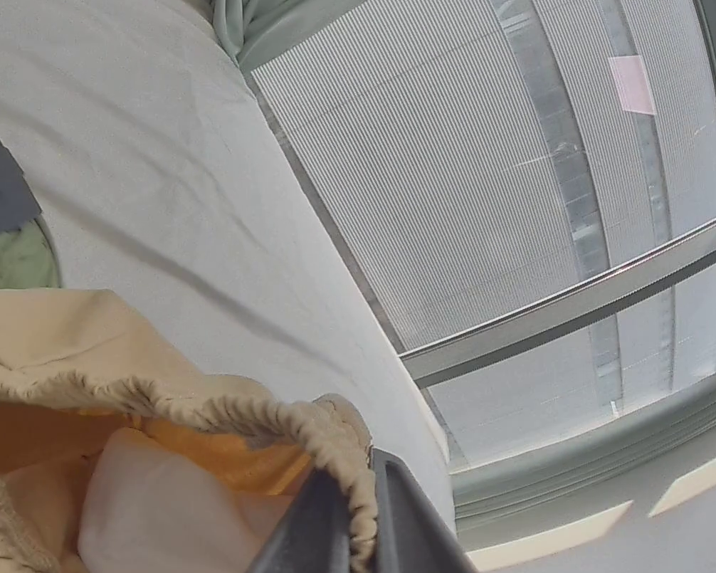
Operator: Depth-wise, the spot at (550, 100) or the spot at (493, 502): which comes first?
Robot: The spot at (550, 100)
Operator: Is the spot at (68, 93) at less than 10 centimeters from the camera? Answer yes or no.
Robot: No
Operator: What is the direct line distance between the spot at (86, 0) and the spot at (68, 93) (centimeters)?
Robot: Approx. 22.6 centimeters
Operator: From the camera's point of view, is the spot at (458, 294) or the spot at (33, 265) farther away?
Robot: The spot at (458, 294)
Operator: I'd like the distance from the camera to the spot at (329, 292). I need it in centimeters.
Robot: Approx. 98.5 centimeters
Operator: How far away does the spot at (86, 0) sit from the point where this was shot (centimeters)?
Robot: Approx. 39.4 centimeters
